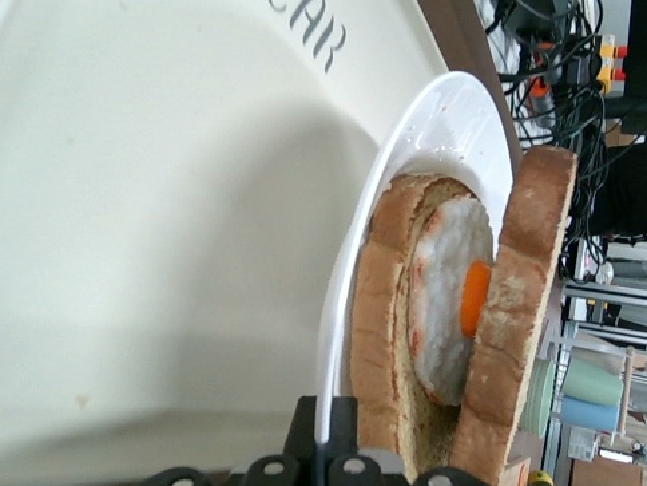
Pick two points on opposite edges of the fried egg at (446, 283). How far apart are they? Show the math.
Actual size ≈ 8.0 cm
Edges: (424, 387), (466, 196)
Apparent size = √((466 − 424)² + (387 − 196)²) = 196 px
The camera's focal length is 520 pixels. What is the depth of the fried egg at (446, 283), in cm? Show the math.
Distance = focal length × actual size ÷ apparent size = 520 × 8.0 ÷ 196 = 21.2 cm
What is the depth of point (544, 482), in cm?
94.1
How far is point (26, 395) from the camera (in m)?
0.14
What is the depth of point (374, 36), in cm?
28.9
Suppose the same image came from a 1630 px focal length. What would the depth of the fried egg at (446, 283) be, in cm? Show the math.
Distance = focal length × actual size ÷ apparent size = 1630 × 8.0 ÷ 196 = 66.5 cm
